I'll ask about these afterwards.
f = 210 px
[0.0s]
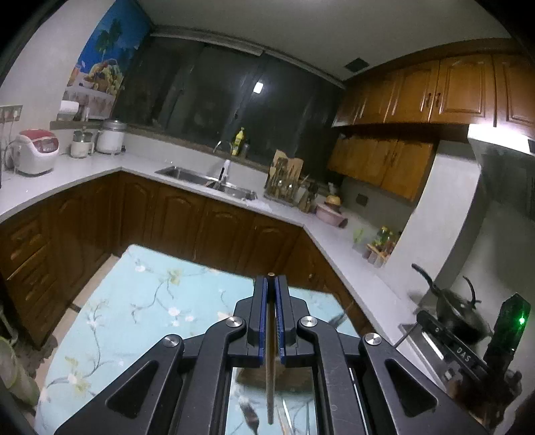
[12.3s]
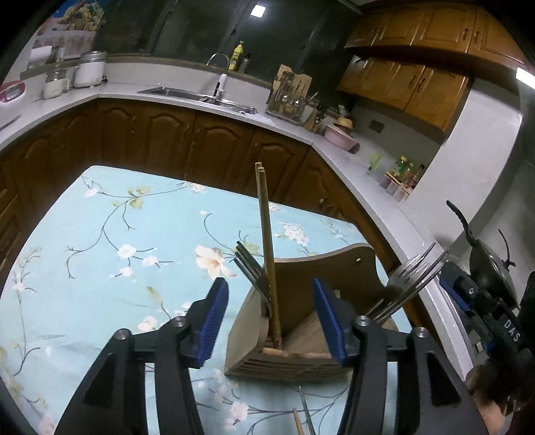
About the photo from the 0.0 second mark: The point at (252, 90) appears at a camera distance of 1.74 m.
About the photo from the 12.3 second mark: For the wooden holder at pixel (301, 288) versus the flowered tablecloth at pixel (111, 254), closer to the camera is the wooden holder.
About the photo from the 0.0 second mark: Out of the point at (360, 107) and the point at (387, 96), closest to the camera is the point at (387, 96).
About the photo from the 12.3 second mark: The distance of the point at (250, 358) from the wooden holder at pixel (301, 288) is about 0.08 m.
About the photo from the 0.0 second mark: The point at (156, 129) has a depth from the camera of 1.68 m.
